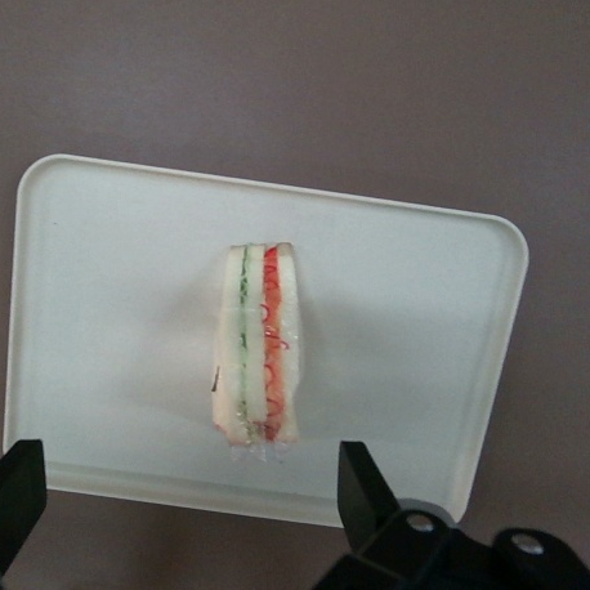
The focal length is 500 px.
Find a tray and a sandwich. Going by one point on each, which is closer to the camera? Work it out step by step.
Tray: at (114, 307), depth ≈ 38.8 cm
Sandwich: at (258, 352), depth ≈ 33.6 cm
Depths: 33.6 < 38.8
Answer: sandwich
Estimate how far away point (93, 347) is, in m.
0.394
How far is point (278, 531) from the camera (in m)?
0.423
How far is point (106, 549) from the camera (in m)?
0.428
